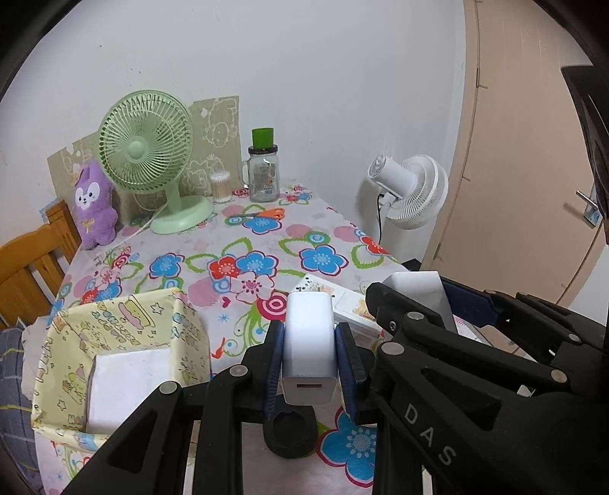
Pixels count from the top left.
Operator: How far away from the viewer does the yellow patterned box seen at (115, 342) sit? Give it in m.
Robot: 0.213 m.
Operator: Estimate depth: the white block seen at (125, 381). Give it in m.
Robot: 0.197 m.
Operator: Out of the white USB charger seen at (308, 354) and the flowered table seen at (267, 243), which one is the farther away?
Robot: The flowered table.
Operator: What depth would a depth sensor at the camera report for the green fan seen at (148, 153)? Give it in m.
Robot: 0.311 m.
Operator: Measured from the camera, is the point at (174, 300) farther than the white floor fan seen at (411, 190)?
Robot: No.
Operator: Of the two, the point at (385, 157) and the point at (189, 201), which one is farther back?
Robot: The point at (385, 157).
